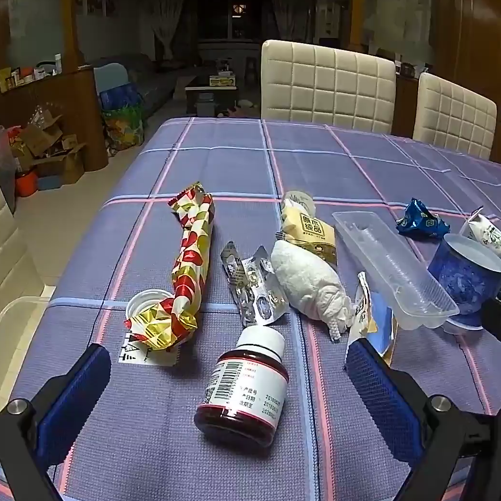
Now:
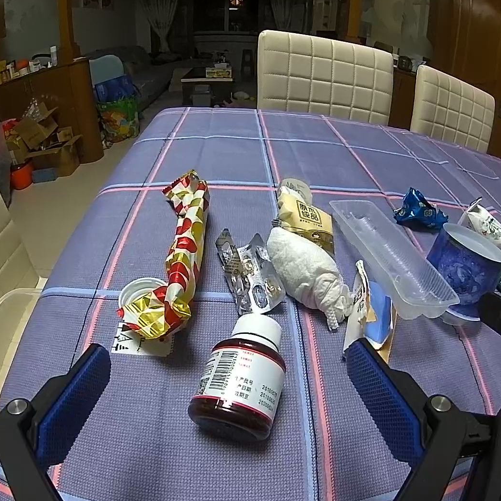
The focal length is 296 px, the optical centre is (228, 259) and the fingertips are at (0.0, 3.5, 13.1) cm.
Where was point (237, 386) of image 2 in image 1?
[242, 396]
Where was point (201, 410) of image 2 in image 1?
[207, 419]
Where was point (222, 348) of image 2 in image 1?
[227, 359]
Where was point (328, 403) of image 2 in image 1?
[330, 412]
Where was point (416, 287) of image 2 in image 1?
[417, 297]
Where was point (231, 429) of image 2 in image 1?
[236, 437]
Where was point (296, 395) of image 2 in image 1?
[299, 404]
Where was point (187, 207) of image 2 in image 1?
[193, 220]
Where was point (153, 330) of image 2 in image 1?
[160, 341]
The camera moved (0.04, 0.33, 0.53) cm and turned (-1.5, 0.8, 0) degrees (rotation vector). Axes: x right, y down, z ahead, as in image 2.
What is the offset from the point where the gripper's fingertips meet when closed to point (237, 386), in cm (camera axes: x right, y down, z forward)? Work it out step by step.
In image 1: (242, 396)
Lens distortion: too large to triangulate
Estimated depth ≈ 12.9 cm
Right of the camera ≈ 0.4 cm
Down from the camera ≈ 5.9 cm
From the fingertips = (right, down, depth) - fingertips = (0.4, 5.9, 12.9) - (0.0, 3.5, 13.1) = (0.4, 2.4, -0.2) cm
Between the fingers? no
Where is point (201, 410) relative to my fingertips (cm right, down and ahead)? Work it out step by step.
In image 1: (207, 419)
Lens distortion: too large to triangulate
Estimated depth ≈ 12.6 cm
Right of the camera ≈ -1.3 cm
Down from the camera ≈ 7.1 cm
From the fingertips = (right, down, depth) - fingertips = (-1.3, 7.1, 12.6) - (0.0, 3.5, 13.1) = (-1.3, 3.6, -0.5) cm
Between the fingers? no
